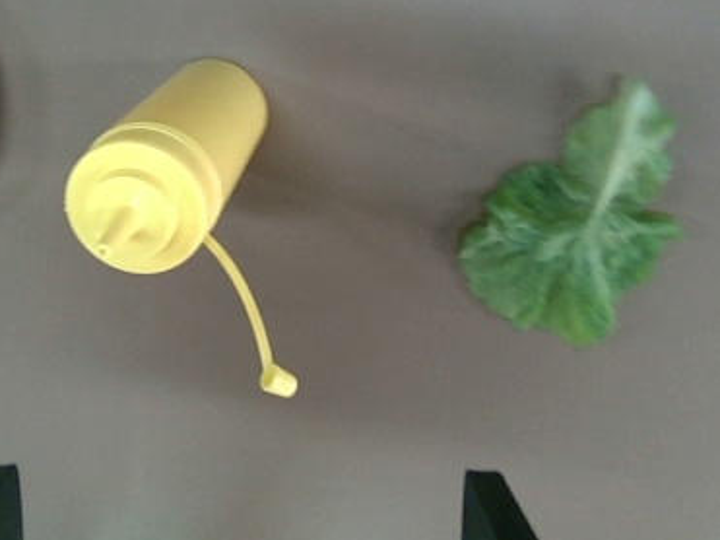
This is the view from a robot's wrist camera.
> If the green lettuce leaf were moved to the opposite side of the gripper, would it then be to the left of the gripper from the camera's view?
yes
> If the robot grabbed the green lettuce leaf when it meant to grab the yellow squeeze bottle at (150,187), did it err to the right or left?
right
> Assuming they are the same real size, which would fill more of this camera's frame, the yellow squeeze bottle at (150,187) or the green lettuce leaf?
the yellow squeeze bottle
